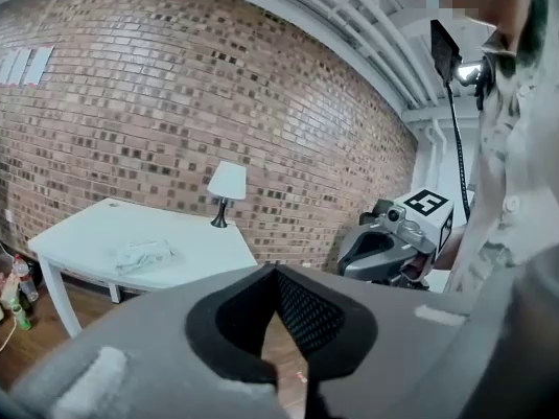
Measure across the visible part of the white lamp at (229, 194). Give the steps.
Physical size ≈ 16.0 cm
Opposite edges: (213, 194), (245, 194)
Size in pixels = 245 - 213 = 32 px
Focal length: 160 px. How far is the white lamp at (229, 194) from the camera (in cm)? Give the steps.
Distance from the camera = focal length * physical size / size in pixels = 160 * 16.0 / 32 = 80.0 cm
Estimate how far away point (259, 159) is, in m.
1.00
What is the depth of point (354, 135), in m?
1.32
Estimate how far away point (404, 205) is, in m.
0.19
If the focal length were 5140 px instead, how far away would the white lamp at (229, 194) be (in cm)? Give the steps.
Distance from the camera = focal length * physical size / size in pixels = 5140 * 16.0 / 32 = 2570.0 cm
